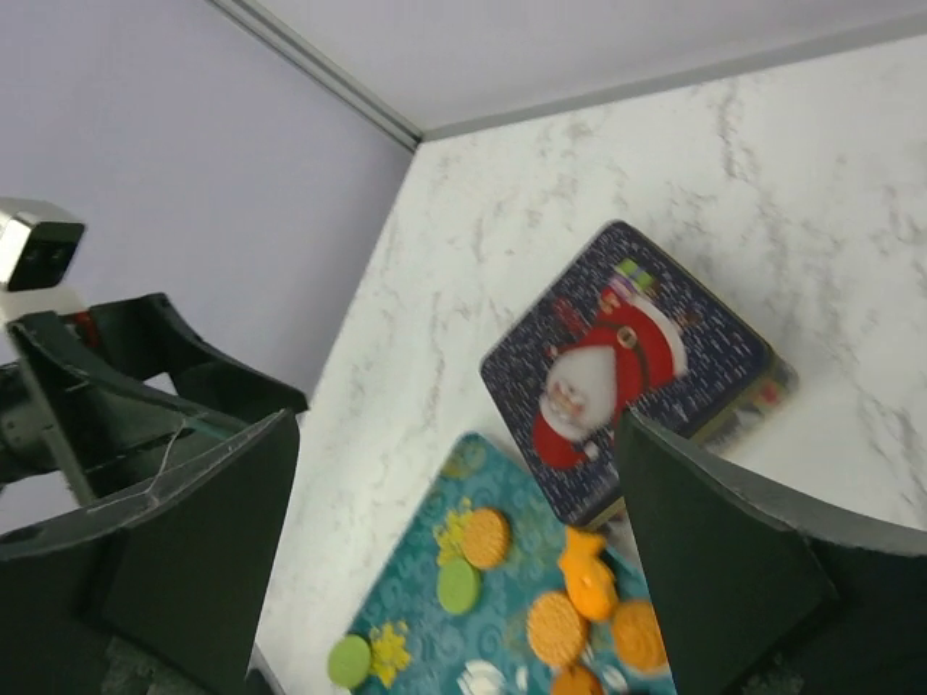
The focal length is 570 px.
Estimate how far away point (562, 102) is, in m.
0.638
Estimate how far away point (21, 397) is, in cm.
26.2
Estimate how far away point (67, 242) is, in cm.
30.2
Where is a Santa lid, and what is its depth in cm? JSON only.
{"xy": [555, 449], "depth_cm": 39.0}
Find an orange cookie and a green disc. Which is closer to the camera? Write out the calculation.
Orange cookie: pixel (558, 630), depth ≈ 38.9 cm
Green disc: pixel (349, 658), depth ≈ 52.6 cm
Depths: 38.9 < 52.6
Closer: orange cookie
